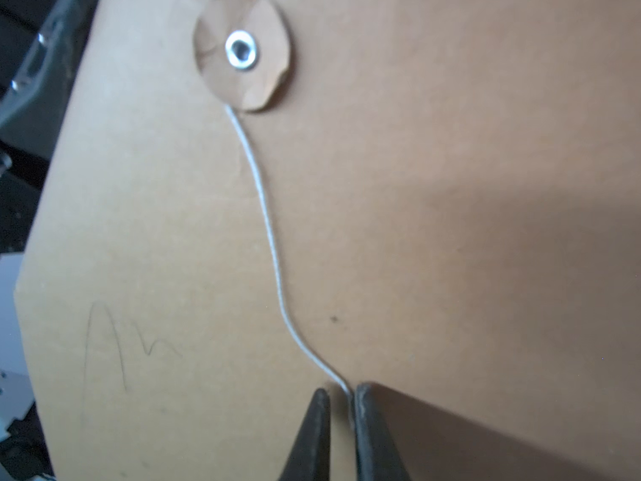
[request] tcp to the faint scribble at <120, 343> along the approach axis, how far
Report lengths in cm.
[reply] 3.0 cm
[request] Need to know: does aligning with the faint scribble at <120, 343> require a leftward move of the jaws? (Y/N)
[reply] Y
